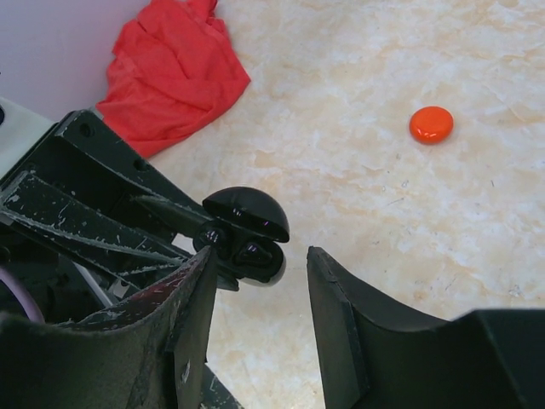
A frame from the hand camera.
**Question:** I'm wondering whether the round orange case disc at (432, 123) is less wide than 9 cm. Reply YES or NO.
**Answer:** YES

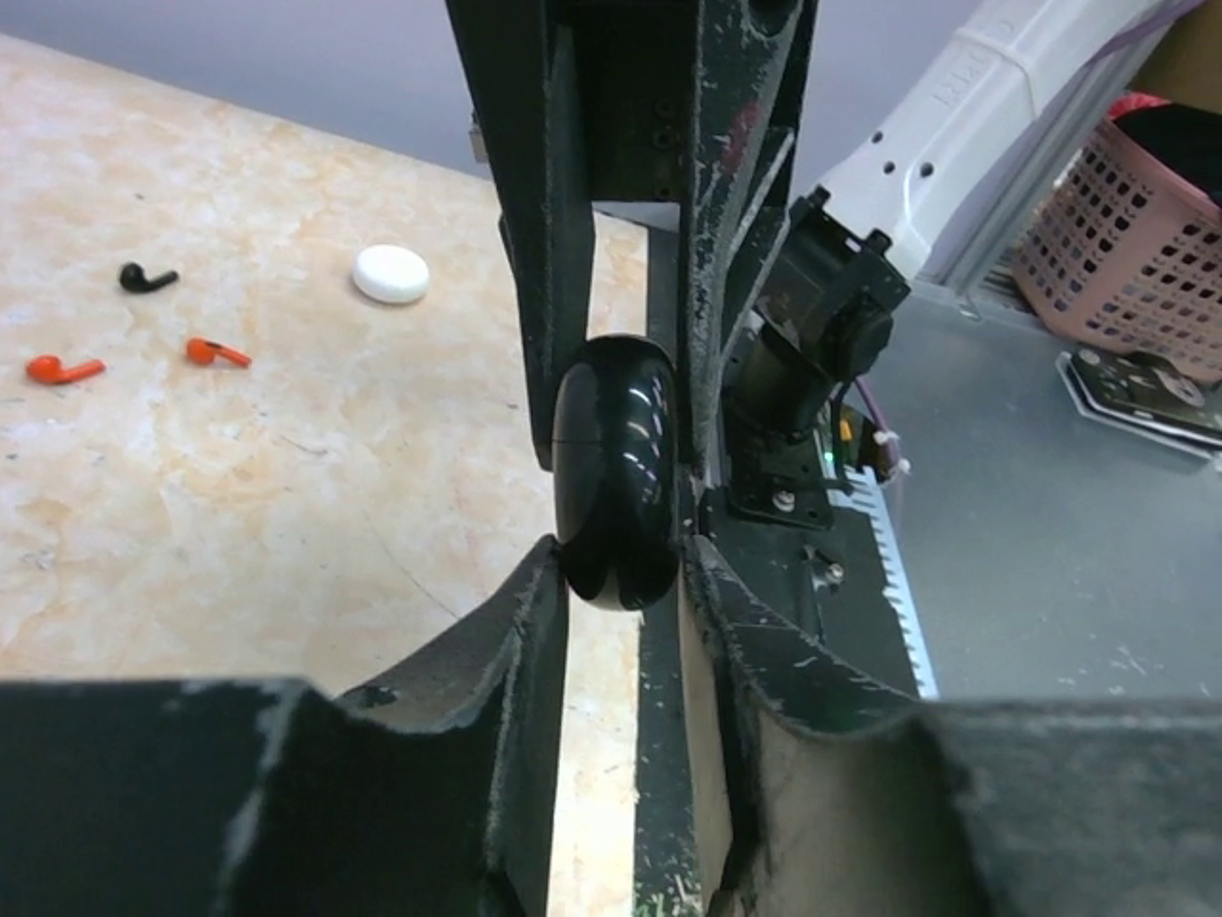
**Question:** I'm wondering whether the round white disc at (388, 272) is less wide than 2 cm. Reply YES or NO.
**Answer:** NO

